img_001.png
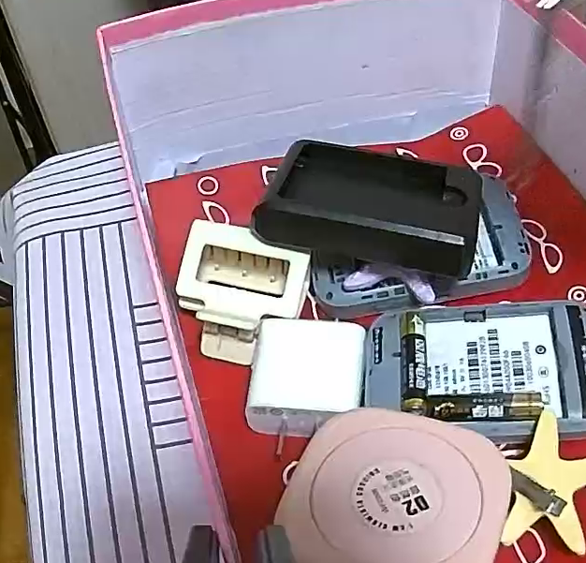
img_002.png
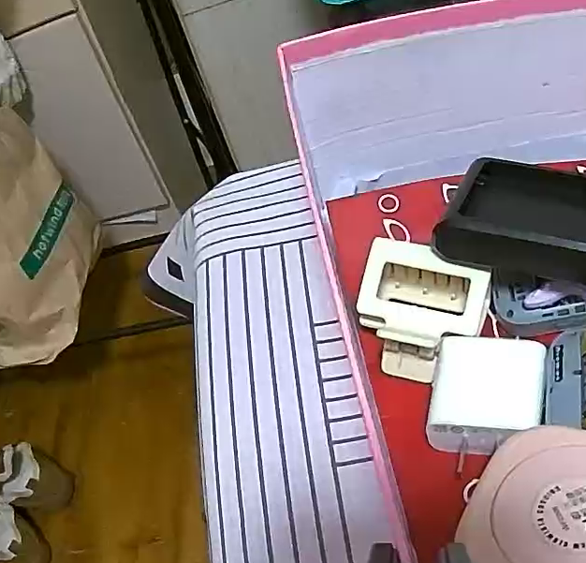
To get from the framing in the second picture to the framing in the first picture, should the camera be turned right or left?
right
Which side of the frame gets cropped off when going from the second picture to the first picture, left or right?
left
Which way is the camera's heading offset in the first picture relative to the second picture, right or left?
right
